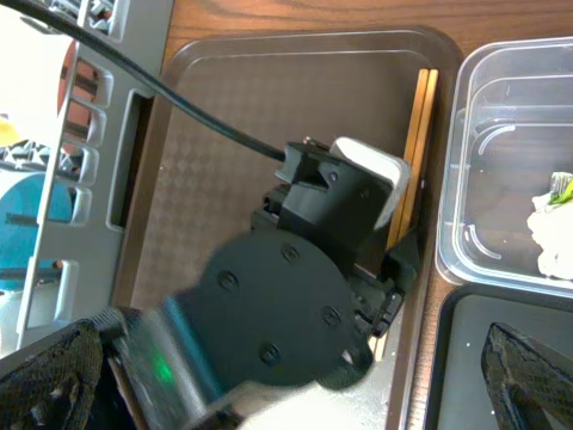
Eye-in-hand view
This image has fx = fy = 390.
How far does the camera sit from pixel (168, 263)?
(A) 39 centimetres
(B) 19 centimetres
(A)
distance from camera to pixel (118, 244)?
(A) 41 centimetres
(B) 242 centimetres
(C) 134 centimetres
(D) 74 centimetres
(A)
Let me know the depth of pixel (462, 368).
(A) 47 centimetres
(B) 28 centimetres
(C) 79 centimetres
(B)
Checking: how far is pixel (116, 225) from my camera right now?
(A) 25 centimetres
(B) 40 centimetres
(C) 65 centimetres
(B)
